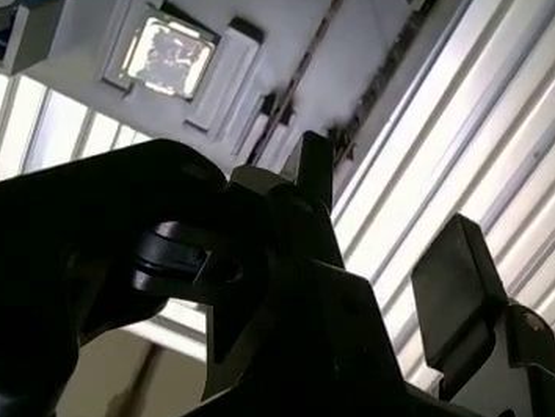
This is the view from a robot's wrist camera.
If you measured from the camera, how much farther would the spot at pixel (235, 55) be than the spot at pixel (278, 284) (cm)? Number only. 20.5
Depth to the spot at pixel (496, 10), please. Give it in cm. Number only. 28.9
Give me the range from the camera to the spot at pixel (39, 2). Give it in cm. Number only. 28.6
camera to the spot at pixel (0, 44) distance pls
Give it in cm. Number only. 29.0
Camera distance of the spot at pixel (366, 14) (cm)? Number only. 29.1
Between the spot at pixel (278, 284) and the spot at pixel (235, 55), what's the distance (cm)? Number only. 22.2
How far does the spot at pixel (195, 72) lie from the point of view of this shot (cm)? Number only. 30.8
